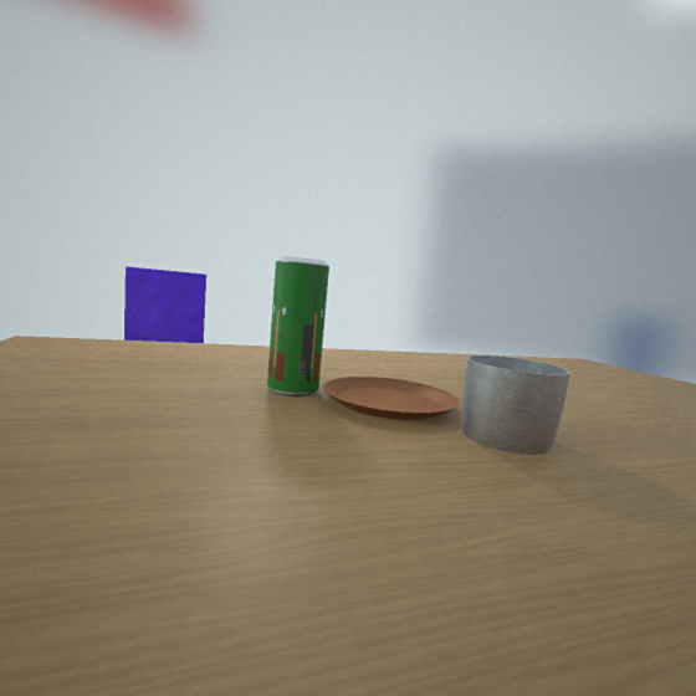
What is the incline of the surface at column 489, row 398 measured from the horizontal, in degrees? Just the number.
87

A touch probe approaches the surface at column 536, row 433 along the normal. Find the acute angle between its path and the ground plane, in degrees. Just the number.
6

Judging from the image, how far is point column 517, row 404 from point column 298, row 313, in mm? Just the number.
205

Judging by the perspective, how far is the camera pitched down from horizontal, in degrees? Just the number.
8

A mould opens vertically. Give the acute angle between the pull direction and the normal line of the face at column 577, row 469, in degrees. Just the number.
0

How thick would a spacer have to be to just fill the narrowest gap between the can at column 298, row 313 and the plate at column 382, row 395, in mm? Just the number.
6

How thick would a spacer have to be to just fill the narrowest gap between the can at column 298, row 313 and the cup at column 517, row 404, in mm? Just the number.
142

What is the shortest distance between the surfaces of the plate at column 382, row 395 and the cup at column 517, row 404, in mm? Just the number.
12

